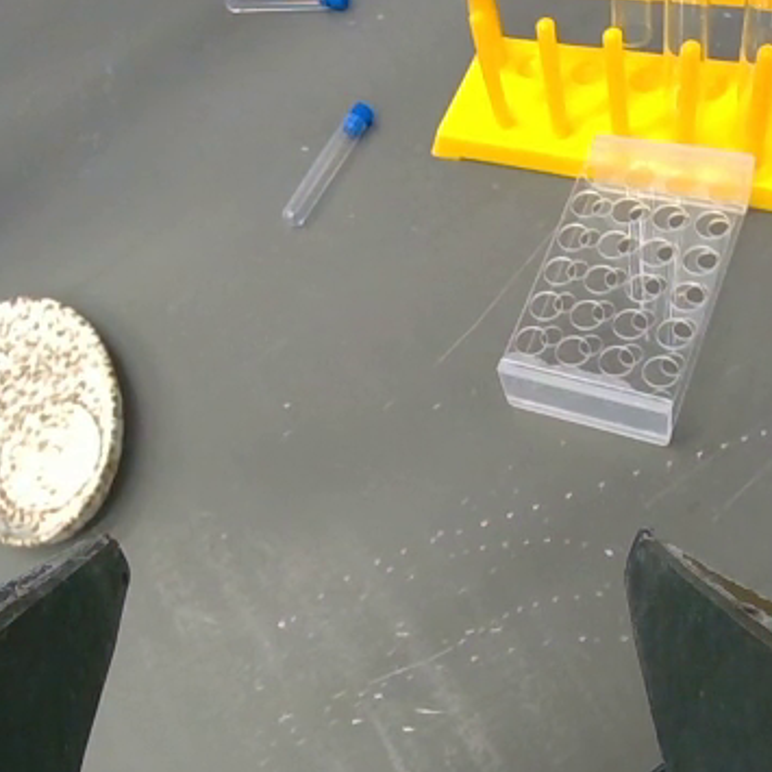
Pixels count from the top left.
Input: Of right or left, which half of the picture lacks the part of the yellow test-tube rack at (x=533, y=101)? Format: JSON
Output: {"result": "left"}
Input: To centre the round speckled plate at (x=27, y=401) in the shot, which way should the camera pan, left or right? Format: JSON
Output: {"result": "left"}
